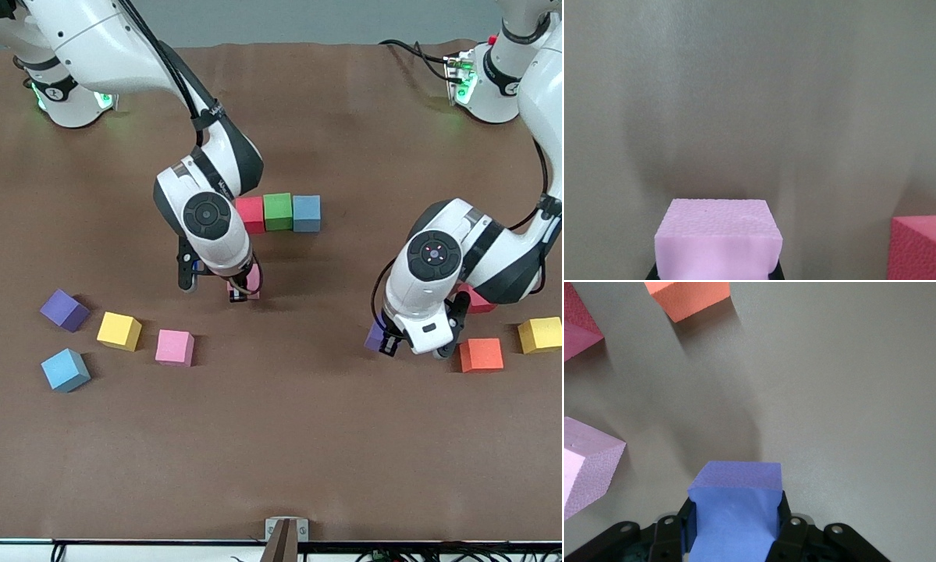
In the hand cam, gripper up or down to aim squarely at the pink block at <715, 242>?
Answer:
up
